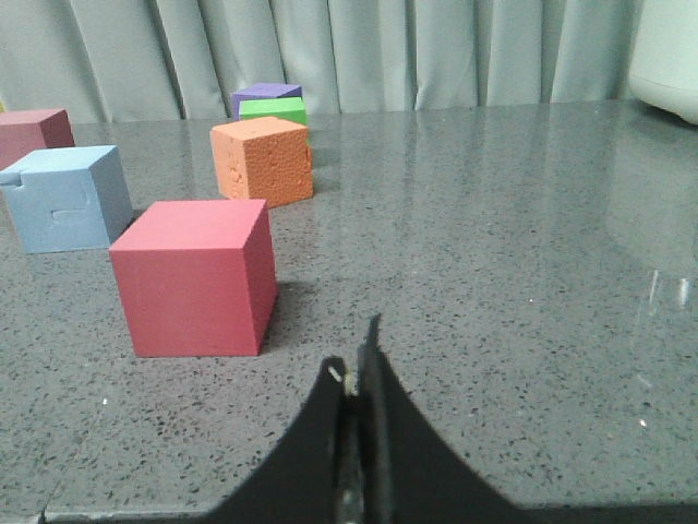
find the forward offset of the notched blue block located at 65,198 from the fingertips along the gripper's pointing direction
262 mm.
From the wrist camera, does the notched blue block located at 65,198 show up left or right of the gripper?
Left.
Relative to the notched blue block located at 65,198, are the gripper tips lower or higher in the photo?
Lower.
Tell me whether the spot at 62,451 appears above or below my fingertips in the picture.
Below.
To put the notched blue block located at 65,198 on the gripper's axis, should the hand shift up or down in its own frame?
Down.
